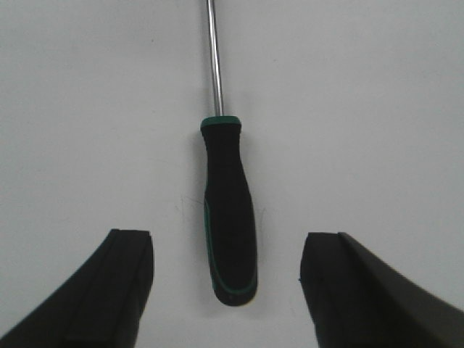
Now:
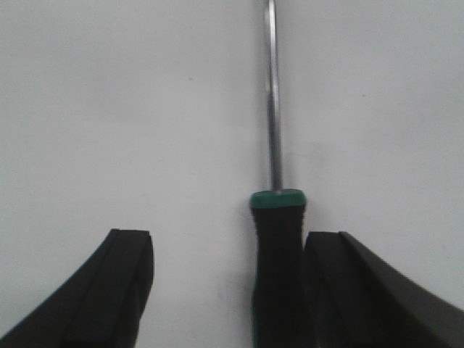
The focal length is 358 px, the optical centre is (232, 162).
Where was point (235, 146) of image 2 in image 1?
[187, 91]
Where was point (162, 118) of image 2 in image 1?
[130, 70]
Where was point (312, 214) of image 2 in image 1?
[245, 141]
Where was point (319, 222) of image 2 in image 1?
[250, 147]
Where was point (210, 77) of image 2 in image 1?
[167, 41]
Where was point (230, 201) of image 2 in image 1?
[183, 133]
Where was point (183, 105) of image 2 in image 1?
[146, 60]
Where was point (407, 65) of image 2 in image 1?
[301, 37]
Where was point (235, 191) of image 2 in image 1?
[187, 125]
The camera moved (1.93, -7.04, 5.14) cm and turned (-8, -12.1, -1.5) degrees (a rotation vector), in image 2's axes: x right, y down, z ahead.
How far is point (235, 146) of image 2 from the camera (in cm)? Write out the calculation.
In image 1: (187, 91)
Lens distortion: small
With the camera's turn undone = (187, 91) rotated by (8, 12.1, 1.5) degrees = (265, 37)
Shift in y = 37 - 146 = -109 px
Pixels from centre = 37 - 162 = -125 px
Depth = (focal length * move down - pixels from centre * move ahead) / shift = (358 * (-7.04) - (-125) * 5.14) / (-109) = (-2520.32 - (-642.5)) / (-109) = -1877.82 / (-109) = 17.2 cm
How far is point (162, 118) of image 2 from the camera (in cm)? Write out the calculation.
In image 1: (130, 70)
Lens distortion: small
With the camera's turn undone = (130, 70) rotated by (8, 12.1, 1.5) degrees = (209, 17)
Shift in y = 17 - 118 = -101 px
Pixels from centre = 17 - 162 = -145 px
Depth = (focal length * move down - pixels from centre * move ahead) / shift = (358 * (-7.04) - (-145) * 5.14) / (-101) = (-2520.32 - (-745.3)) / (-101) = -1775.02 / (-101) = 17.6 cm
